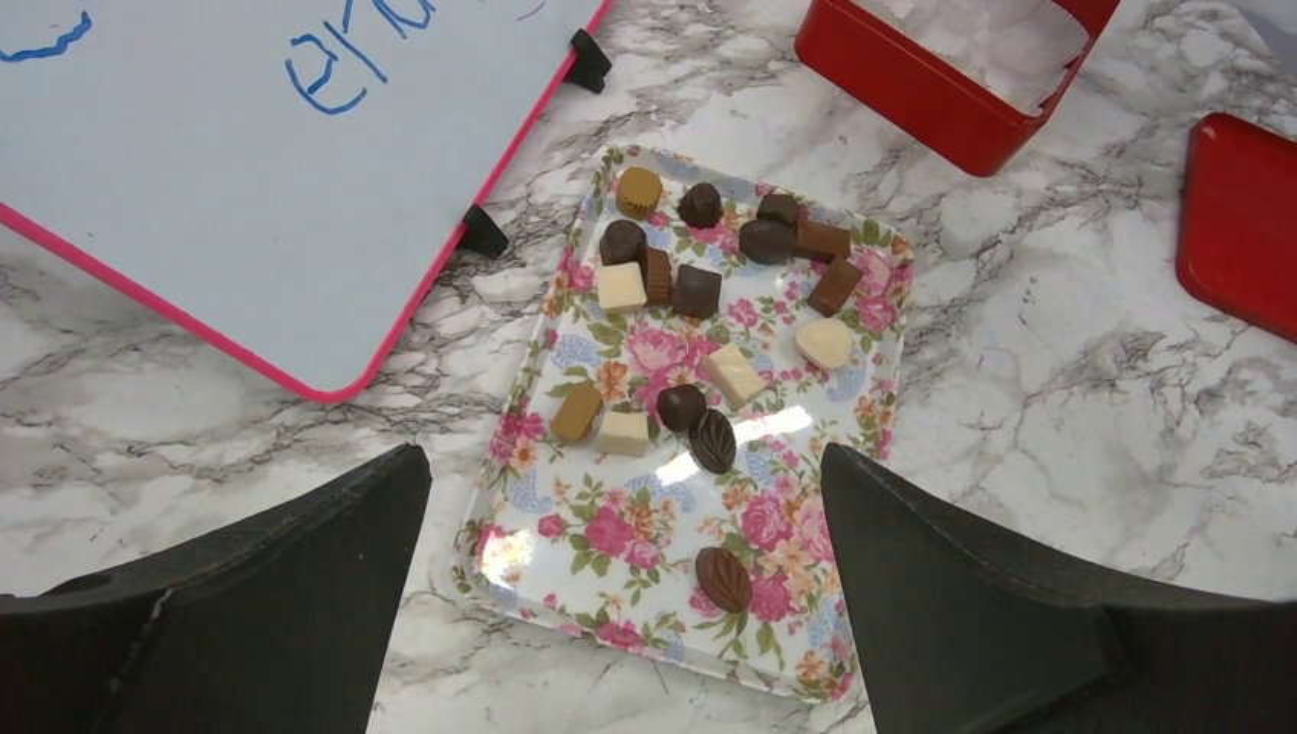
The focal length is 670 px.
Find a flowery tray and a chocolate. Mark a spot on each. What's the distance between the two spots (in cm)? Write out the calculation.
Flowery tray: pixel (588, 528), depth ≈ 35.2 cm
Chocolate: pixel (713, 447), depth ≈ 36.4 cm
Gap in the image plane ≈ 7.9 cm
Depth gap = 36.4 − 35.2 = 1.2 cm
Straight-line distance = √(gap in the image plane² + depth gap²) = √(7.9² + 1.2²) = 8.0 cm
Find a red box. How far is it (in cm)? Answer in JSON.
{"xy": [861, 54], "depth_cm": 46.7}
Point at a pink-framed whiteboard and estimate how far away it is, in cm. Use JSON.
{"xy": [259, 146], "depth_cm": 29.3}
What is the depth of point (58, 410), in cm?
33.4
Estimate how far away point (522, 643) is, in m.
0.330
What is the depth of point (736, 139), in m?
0.464
